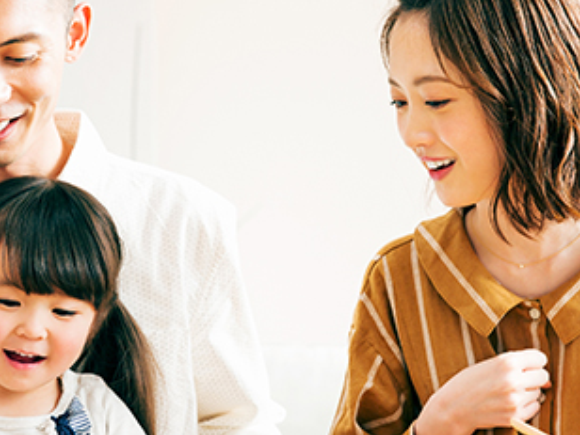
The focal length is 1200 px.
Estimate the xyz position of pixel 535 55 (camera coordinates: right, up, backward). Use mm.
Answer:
(304, 201, -1518)

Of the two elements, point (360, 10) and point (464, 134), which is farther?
point (360, 10)

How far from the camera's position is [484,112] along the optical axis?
5.00 feet

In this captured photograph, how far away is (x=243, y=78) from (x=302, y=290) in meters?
0.85

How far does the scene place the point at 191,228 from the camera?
1.85m

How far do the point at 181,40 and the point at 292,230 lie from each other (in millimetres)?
839

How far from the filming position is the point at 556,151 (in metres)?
1.54

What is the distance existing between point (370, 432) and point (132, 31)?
301cm

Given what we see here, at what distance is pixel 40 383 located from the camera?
5.18 ft

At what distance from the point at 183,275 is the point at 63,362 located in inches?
12.2

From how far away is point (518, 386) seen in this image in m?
1.41

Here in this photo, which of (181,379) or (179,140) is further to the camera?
(179,140)

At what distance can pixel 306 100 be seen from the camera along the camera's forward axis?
4.63 meters

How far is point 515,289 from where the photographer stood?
5.17 ft

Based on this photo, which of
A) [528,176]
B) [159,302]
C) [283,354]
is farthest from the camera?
[283,354]

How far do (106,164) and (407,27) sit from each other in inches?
21.9

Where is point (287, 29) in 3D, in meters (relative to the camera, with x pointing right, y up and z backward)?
(-0.01, 0.72, -4.64)

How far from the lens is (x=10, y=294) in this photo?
5.07ft

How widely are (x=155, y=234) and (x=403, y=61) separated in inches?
19.4

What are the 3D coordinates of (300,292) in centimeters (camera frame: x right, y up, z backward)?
(4, -29, -463)

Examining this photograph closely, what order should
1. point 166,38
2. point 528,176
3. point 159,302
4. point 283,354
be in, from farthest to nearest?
point 166,38 → point 283,354 → point 159,302 → point 528,176

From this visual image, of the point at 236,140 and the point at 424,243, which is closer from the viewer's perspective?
the point at 424,243

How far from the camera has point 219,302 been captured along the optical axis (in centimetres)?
186
